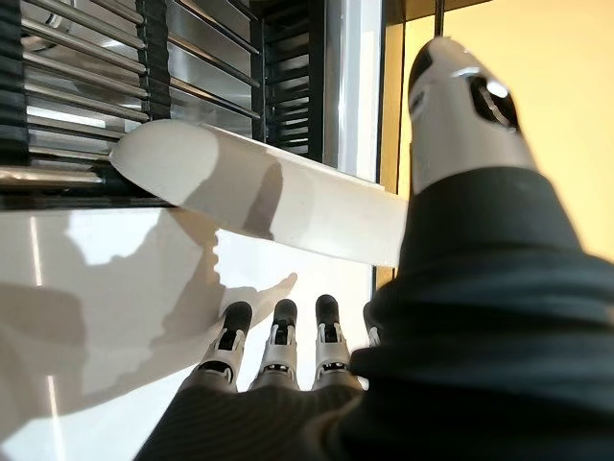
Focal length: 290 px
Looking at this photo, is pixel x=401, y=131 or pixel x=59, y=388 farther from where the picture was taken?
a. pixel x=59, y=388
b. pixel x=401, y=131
b
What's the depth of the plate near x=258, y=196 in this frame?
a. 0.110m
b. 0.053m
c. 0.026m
a
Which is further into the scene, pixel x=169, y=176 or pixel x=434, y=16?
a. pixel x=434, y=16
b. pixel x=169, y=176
a
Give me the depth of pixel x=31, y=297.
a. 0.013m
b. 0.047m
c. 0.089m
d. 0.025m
c
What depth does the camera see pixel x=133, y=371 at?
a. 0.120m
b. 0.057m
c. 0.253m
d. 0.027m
a
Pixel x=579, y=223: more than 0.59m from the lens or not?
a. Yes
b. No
b
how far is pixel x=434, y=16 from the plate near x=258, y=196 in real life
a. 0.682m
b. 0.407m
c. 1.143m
b
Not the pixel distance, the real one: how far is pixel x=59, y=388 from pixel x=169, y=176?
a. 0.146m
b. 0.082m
b
